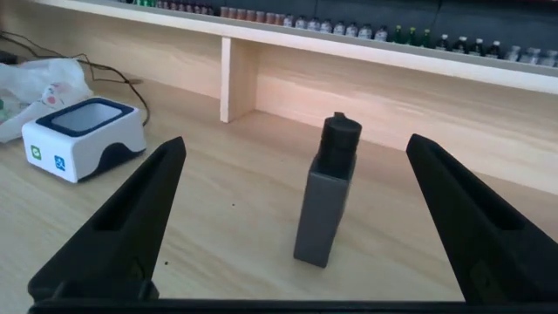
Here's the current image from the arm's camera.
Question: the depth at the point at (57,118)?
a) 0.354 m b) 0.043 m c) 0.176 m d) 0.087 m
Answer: a

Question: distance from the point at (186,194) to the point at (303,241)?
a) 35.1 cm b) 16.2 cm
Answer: b

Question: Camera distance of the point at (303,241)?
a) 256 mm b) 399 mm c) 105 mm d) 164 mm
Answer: a

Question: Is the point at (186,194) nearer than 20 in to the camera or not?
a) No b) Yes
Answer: b

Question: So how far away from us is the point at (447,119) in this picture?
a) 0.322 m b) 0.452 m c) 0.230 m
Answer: b

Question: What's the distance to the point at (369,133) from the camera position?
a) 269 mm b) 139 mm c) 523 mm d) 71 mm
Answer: c

